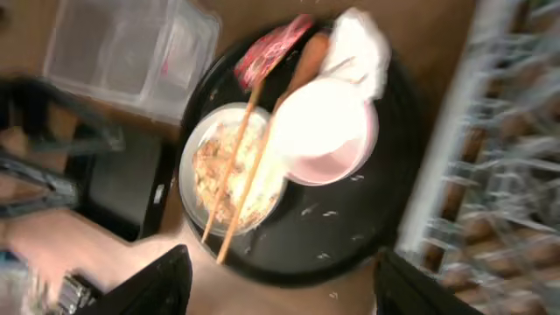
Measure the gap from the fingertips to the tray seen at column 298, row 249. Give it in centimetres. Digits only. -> 29.0
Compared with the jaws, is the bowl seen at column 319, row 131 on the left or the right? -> right
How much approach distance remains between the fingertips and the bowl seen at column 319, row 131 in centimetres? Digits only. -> 28.6
